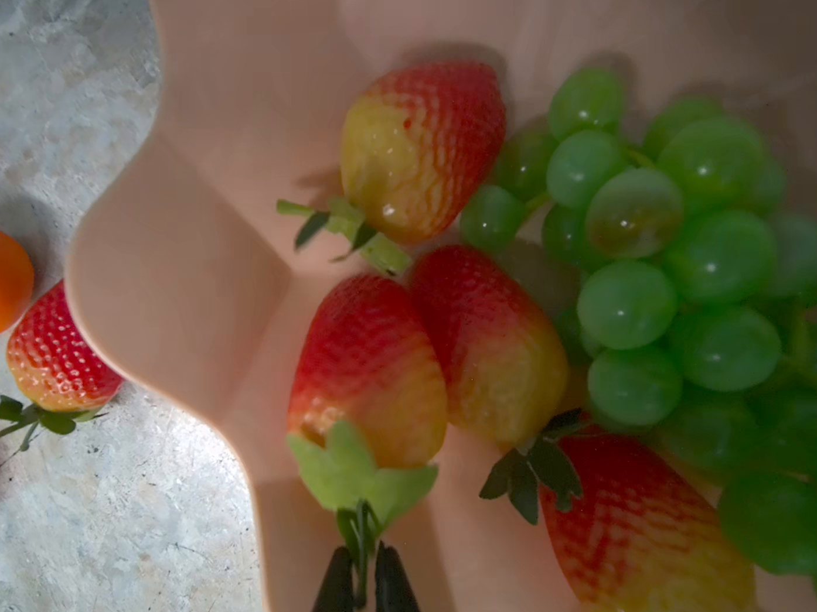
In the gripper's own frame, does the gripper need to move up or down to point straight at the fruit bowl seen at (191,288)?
It's up in the gripper's frame.

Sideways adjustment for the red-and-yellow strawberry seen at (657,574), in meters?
From here, 0.066 meters right.

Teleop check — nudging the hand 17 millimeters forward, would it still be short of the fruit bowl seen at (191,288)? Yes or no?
yes

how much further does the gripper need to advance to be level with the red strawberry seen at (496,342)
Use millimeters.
About 34 millimeters.

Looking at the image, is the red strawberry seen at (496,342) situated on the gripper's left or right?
Pretty sure it's right.

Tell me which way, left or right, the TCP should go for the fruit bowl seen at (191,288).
Left, judging by the image.

